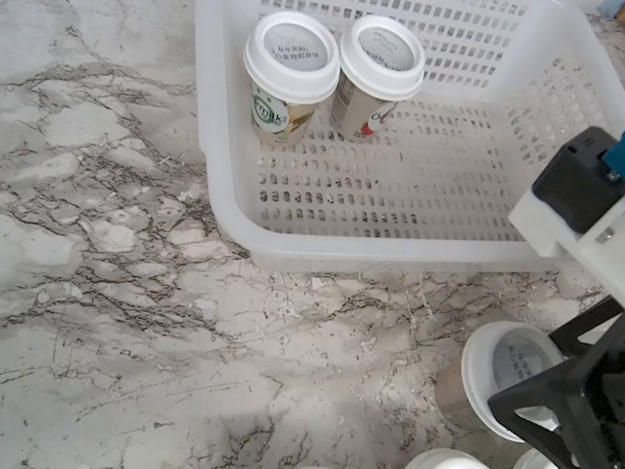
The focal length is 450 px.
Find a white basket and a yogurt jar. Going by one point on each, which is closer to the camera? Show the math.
White basket: pixel (405, 202), depth ≈ 40.7 cm
Yogurt jar: pixel (289, 54), depth ≈ 33.9 cm
Comparison: 33.9 < 40.7
Closer: yogurt jar
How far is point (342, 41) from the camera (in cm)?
35.3
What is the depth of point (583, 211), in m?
0.18
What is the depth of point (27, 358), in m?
0.28
